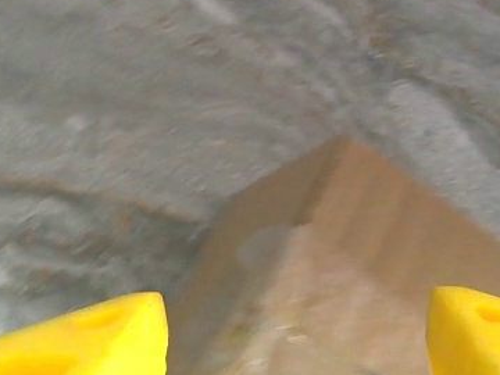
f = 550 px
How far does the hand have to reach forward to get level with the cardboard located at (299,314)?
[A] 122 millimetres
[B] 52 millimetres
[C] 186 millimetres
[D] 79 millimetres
B
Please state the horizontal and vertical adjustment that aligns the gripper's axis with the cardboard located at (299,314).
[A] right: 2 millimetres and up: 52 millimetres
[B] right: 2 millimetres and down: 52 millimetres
B
